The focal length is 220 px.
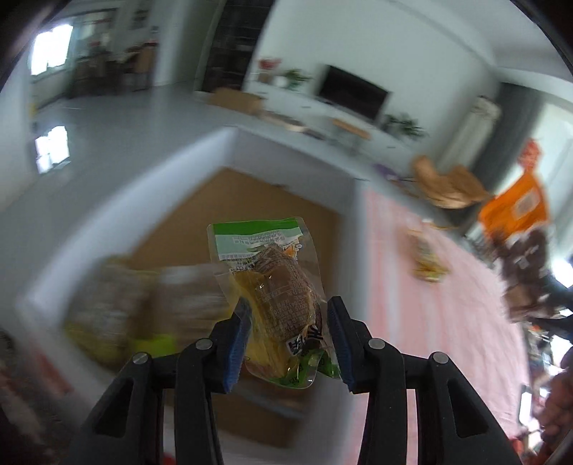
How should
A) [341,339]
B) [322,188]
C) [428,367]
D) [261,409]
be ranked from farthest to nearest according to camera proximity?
[322,188], [261,409], [341,339], [428,367]

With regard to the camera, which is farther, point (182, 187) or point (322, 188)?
point (322, 188)

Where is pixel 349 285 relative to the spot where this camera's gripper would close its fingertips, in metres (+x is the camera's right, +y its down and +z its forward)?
(0.076, 0.015, 0.136)

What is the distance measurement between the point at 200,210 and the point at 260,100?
2.751 metres

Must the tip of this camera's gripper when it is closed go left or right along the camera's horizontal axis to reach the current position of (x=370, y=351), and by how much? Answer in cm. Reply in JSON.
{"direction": "right", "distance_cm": 3.0}

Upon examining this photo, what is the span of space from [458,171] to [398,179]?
0.802 metres

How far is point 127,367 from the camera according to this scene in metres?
0.055

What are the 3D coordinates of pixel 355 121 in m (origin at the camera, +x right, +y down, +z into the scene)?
(0.845, -1.579, 2.405)

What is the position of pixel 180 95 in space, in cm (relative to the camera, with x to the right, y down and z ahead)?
(-174.4, -241.3, 263.6)

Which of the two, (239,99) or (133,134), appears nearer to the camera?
(133,134)

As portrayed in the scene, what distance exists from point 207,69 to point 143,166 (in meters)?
2.360

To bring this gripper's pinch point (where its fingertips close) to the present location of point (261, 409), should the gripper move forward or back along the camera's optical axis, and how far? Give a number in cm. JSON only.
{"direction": "forward", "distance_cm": 5.7}

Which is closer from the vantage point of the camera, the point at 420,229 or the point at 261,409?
the point at 261,409

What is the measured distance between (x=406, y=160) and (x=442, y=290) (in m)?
2.659

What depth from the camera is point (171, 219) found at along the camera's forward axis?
31.2 cm

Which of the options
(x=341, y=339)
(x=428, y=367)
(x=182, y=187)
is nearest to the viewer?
(x=428, y=367)

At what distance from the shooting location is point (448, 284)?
0.464m

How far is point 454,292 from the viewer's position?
17.87 inches

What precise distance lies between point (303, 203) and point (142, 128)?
2.359m

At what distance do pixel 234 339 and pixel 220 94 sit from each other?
125.51 inches

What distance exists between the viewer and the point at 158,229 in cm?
29.1

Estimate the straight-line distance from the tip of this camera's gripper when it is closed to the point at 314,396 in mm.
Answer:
156

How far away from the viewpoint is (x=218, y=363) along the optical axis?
0.069 meters

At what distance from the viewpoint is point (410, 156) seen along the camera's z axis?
2.434 metres

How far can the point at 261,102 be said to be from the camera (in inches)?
95.35

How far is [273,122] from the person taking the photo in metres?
2.455

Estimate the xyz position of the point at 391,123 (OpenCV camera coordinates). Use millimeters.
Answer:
(1370, -1630, 2397)
